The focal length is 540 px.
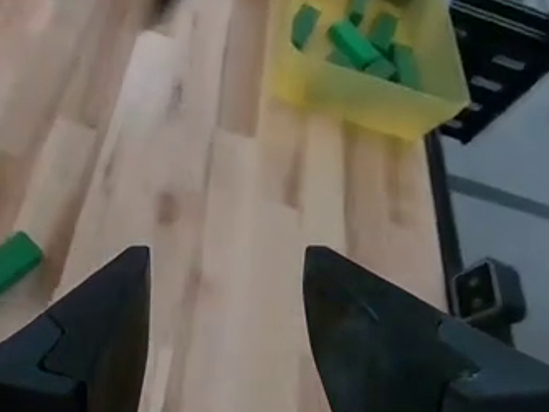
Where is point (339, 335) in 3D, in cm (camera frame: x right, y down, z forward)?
(1.0, 2.1, 9.1)

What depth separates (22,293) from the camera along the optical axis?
34.5 centimetres

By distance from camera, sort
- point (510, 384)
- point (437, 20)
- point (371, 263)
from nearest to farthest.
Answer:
point (510, 384)
point (371, 263)
point (437, 20)

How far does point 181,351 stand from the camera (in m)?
0.37

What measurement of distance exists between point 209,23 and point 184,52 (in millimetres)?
57

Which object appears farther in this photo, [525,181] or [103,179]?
[525,181]

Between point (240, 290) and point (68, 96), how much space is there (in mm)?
223

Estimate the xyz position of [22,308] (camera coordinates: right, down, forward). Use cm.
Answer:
(-16.9, 7.0, 34.0)

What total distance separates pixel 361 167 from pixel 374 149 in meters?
0.03

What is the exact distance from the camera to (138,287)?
0.281ft

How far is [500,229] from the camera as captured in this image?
202.9cm

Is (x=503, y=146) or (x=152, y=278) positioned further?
(x=503, y=146)

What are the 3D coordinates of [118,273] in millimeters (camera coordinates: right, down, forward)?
(-26, 12, 89)

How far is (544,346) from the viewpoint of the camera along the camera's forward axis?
1824 millimetres

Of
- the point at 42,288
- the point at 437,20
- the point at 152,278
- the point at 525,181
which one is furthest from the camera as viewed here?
the point at 525,181

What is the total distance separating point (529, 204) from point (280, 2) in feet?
6.01

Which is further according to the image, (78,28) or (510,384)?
(78,28)

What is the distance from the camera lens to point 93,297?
0.257ft

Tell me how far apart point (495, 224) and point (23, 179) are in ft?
6.24

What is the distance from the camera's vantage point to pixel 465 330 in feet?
0.25

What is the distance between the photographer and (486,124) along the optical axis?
2.926 ft

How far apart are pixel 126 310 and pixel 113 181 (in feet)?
1.18

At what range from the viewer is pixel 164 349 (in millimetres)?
368
